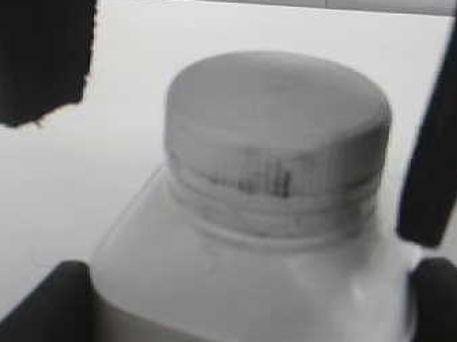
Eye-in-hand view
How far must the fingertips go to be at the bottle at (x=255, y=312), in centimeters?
2.9
